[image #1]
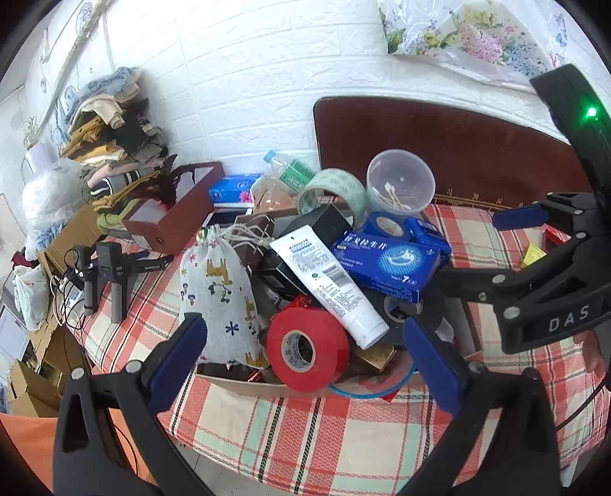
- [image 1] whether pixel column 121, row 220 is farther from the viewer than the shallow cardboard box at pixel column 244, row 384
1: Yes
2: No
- 1: Yes
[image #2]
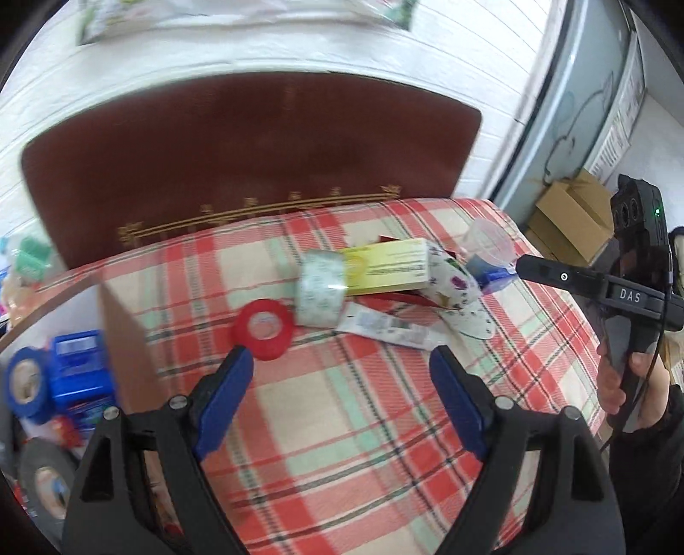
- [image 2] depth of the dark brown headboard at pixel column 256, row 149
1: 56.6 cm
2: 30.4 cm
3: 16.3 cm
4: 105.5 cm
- 2: 30.4 cm
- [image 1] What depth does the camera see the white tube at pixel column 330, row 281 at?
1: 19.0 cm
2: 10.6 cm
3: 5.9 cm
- 1: 19.0 cm
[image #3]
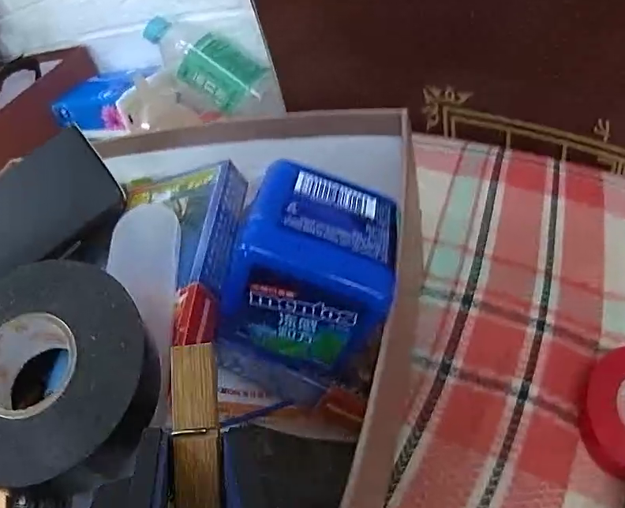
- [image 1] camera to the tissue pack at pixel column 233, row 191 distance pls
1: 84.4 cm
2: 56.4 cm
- 2: 56.4 cm
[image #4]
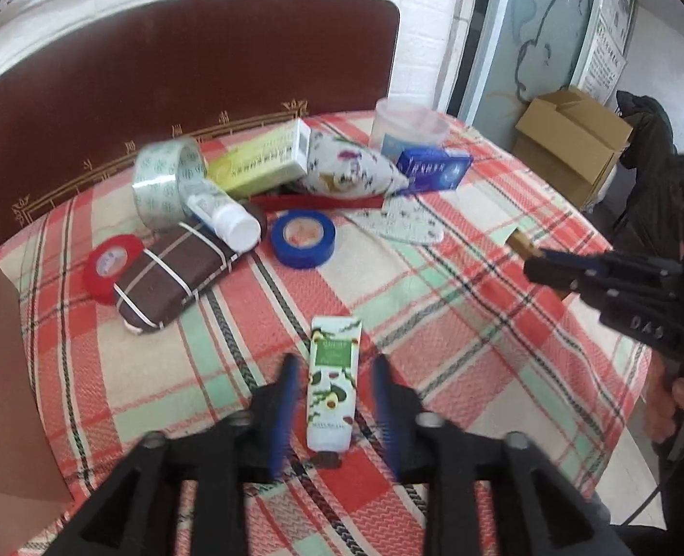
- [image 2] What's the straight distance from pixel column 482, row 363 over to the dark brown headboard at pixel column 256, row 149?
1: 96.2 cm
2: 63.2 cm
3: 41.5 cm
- 3: 41.5 cm
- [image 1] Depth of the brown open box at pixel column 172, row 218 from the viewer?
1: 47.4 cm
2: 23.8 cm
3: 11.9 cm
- 1: 47.4 cm
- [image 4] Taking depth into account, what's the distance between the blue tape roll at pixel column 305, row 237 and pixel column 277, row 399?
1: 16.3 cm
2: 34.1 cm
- 1: 16.3 cm
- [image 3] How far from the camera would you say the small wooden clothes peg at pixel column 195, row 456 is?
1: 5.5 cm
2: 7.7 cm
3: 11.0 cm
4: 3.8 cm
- 3: 11.0 cm
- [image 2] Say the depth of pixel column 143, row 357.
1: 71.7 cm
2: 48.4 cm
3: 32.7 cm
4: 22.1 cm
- 4: 22.1 cm
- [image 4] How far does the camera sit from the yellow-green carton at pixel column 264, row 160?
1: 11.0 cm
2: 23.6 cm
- 2: 23.6 cm
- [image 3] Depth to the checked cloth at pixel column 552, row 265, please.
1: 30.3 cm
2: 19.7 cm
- 1: 30.3 cm
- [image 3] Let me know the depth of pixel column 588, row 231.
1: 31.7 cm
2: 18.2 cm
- 1: 31.7 cm
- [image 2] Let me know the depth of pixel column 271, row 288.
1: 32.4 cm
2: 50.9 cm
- 1: 32.4 cm
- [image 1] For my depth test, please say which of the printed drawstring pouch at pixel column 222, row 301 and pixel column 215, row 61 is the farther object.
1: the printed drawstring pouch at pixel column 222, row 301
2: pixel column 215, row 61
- 2: pixel column 215, row 61
